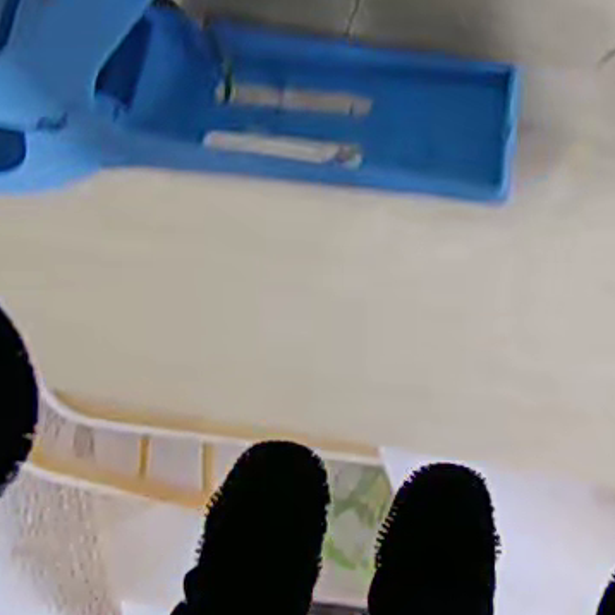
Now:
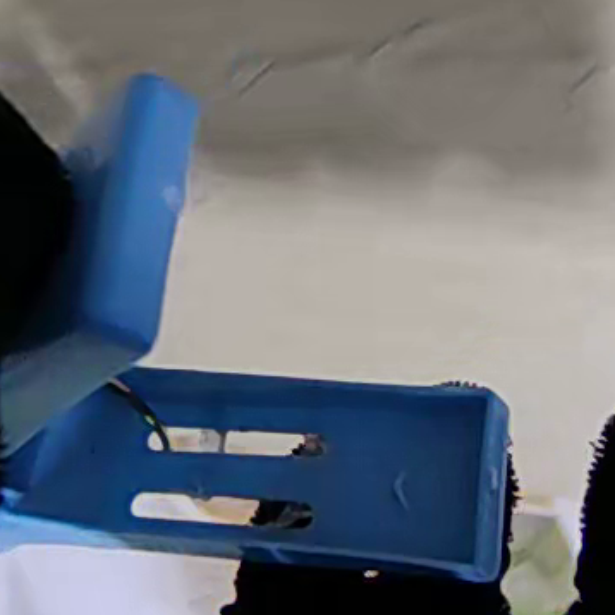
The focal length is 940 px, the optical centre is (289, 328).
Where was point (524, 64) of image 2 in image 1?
out of view
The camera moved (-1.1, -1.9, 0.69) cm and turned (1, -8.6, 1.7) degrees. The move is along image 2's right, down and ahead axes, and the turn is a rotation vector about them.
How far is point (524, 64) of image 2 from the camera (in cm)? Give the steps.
In image 1: out of view, so can't triangulate
Depth: about 14.8 cm
